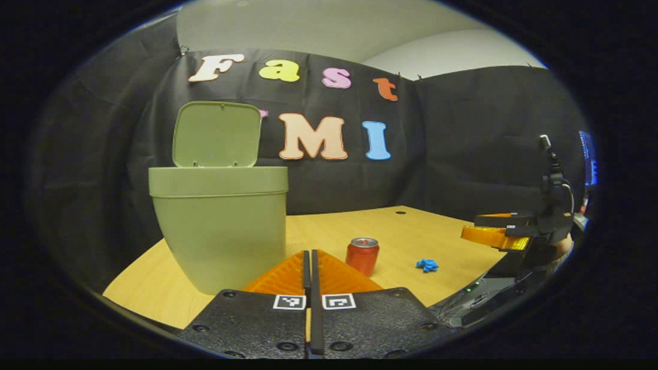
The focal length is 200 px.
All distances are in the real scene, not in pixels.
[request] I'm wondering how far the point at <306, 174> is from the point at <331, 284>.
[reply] Around 82.0 cm.
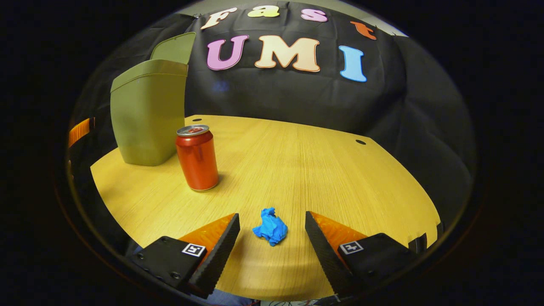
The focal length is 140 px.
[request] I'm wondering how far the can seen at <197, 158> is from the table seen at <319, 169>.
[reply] Around 26.4 cm.
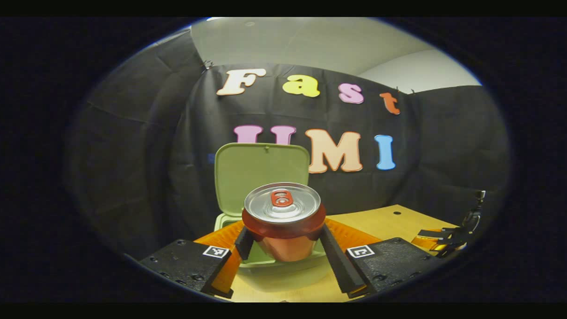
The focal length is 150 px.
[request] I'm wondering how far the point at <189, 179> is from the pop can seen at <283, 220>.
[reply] Around 83.3 cm.
